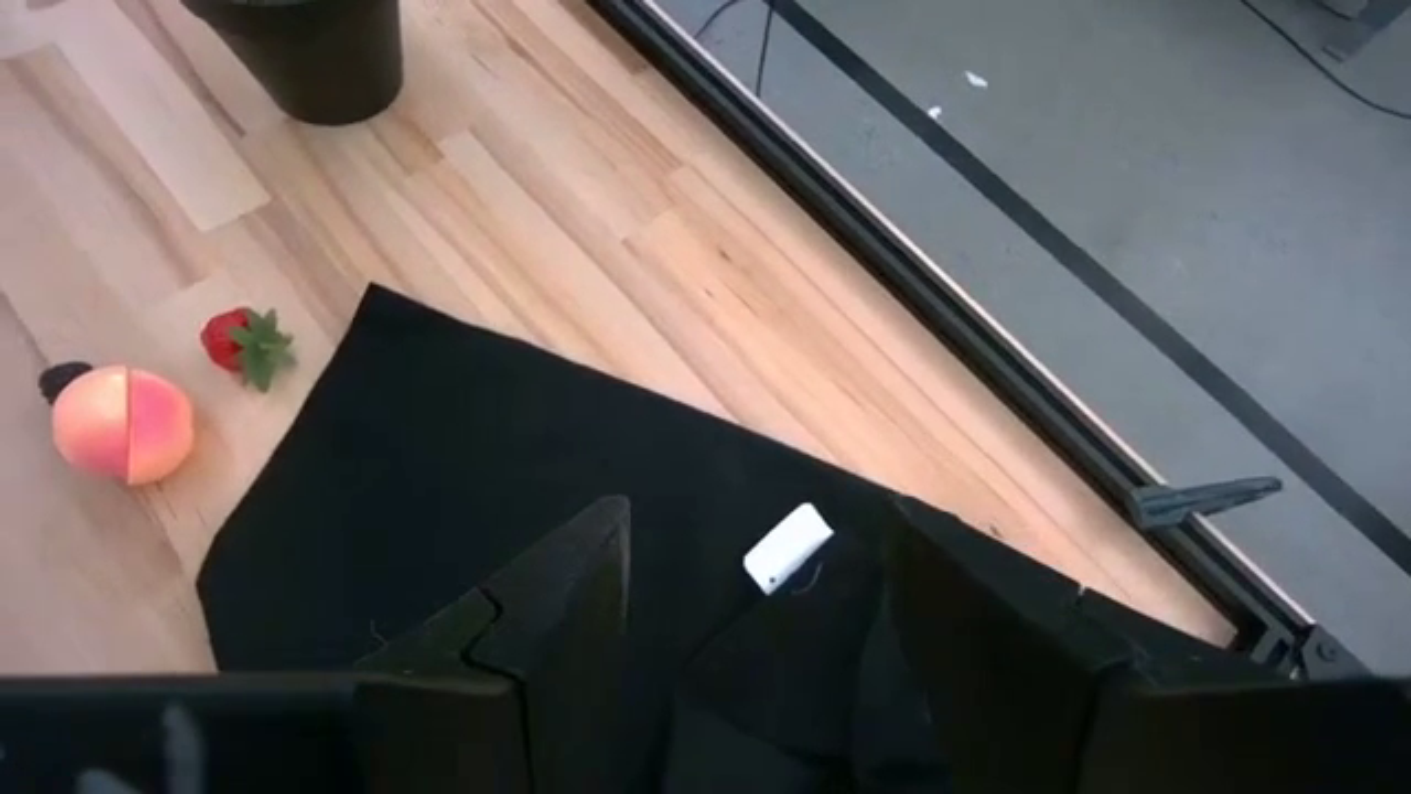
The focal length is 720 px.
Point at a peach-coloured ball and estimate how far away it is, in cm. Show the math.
Pixel: (124, 417)
Endpoints: (107, 474), (139, 371)
Apparent size = sqrt((139 - 107)^2 + (474 - 371)^2) = 108 px
Physical size ≈ 4.8 cm
Distance from the camera = focal length * physical size / apparent size = 720 * 4.8 / 108 = 32.0 cm
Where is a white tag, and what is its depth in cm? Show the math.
Pixel: (796, 539)
Endpoints: (754, 579), (819, 514)
Apparent size = sqrt((819 - 754)^2 + (579 - 514)^2) = 92 px
Physical size ≈ 4.9 cm
Distance from the camera = focal length * physical size / apparent size = 720 * 4.9 / 92 = 38.3 cm
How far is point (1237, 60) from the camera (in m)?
1.927
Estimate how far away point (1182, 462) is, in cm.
142.0
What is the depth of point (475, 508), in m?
0.356
